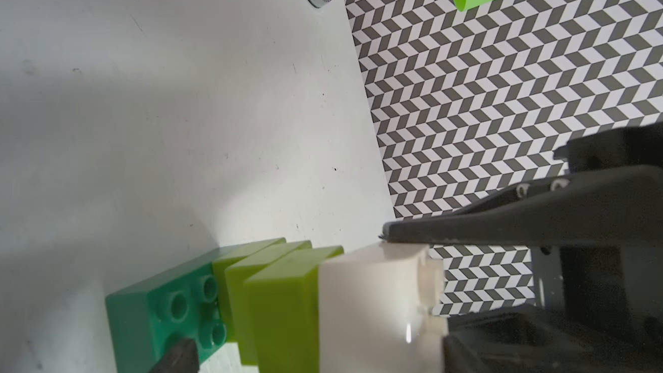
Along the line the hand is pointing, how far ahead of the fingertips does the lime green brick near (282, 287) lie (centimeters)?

0.6 cm

